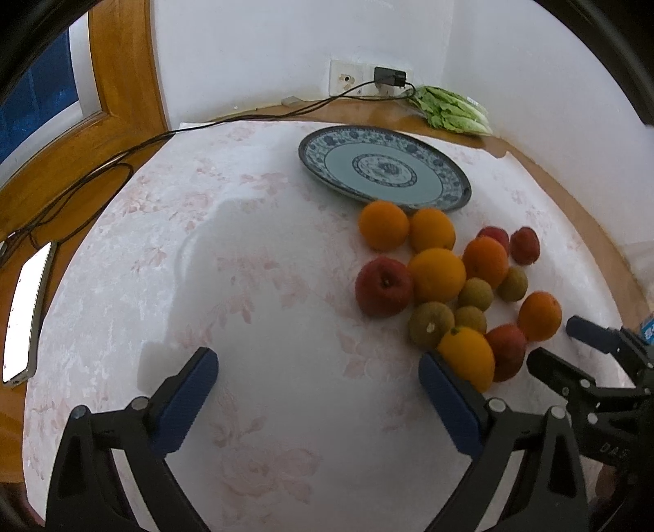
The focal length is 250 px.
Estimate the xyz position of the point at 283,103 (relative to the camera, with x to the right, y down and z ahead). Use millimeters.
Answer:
(-63, -339, 393)

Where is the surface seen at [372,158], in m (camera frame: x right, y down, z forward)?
(0.059, -0.129, 0.241)

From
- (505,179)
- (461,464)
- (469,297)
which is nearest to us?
(461,464)

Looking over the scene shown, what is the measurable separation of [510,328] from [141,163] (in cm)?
42.8

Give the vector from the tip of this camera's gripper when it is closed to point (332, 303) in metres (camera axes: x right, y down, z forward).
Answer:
(0.009, -0.022, 0.009)

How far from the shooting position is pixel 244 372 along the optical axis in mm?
114

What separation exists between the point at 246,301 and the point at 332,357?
56 millimetres

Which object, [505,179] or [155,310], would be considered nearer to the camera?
[155,310]

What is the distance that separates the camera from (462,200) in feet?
0.619

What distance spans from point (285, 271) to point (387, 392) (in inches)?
3.54

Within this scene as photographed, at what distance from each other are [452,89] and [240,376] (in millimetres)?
848

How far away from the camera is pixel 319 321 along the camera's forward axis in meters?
0.133

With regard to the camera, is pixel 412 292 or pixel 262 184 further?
pixel 262 184

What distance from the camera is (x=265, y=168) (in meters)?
0.223

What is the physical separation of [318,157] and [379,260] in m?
0.154

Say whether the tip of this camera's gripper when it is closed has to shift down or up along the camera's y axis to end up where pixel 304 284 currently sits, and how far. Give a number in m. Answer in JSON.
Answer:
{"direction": "up", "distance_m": 0.032}

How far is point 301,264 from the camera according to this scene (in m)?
0.155

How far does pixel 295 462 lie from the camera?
0.296 feet

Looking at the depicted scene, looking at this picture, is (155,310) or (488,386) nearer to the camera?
(488,386)

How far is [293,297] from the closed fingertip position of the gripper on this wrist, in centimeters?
3.0

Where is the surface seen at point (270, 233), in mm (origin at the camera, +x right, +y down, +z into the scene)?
(-32, -33, 170)

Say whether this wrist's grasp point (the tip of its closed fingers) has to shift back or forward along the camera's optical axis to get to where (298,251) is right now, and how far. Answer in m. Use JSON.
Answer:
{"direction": "forward", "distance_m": 0.031}

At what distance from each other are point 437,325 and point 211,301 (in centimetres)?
12.3

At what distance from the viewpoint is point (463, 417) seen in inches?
2.53

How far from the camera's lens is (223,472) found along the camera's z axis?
8.4 centimetres

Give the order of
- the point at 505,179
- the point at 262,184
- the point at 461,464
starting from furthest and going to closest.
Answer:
1. the point at 505,179
2. the point at 262,184
3. the point at 461,464

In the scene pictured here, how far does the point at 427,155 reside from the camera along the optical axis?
25.1 centimetres
